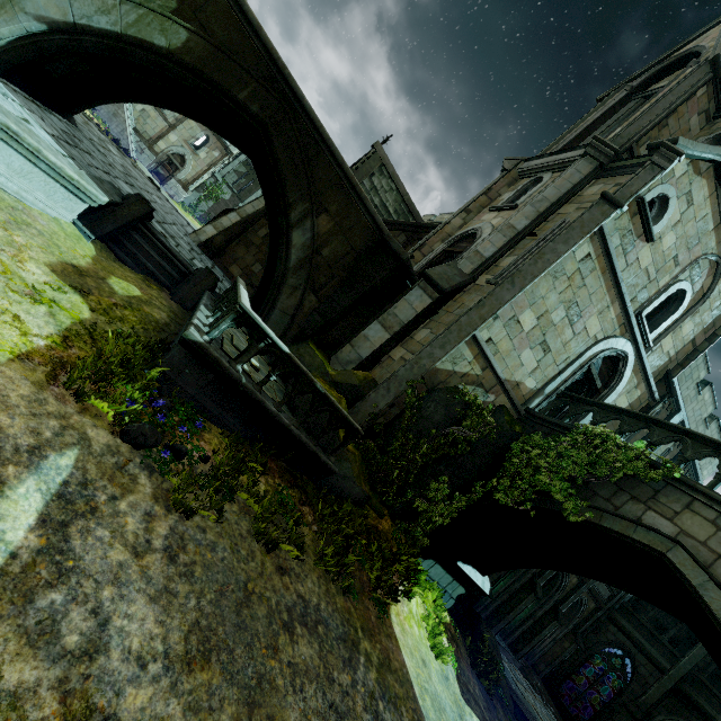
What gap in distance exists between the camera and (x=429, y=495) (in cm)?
911

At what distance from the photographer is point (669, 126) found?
12.6 m

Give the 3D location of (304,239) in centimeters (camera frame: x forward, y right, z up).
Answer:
(973, -150, 327)

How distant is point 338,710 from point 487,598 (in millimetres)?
15449

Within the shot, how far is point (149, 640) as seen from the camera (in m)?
3.19

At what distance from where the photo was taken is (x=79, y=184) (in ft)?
22.4

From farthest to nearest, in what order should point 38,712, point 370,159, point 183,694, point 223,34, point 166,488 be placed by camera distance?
point 370,159
point 223,34
point 166,488
point 183,694
point 38,712

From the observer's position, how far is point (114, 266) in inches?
308

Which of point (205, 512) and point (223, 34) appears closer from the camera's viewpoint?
point (205, 512)

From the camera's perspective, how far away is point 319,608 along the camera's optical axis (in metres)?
5.33

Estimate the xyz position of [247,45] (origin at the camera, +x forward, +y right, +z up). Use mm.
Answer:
(8141, -2557, 7110)

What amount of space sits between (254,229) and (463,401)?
1255 centimetres

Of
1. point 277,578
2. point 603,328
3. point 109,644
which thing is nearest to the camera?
point 109,644

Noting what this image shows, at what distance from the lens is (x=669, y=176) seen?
33.7 feet

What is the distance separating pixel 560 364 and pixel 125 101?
15145 millimetres

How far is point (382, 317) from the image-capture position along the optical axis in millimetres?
10961

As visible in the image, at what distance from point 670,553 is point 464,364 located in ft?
18.2

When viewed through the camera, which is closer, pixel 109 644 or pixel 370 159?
pixel 109 644

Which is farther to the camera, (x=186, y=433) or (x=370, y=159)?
(x=370, y=159)

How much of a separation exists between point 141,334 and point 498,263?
1037cm

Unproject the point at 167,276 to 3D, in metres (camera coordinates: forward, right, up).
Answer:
(9.27, -4.97, 2.16)

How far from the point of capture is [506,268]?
11.2 meters

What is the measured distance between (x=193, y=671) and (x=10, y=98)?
9967 millimetres
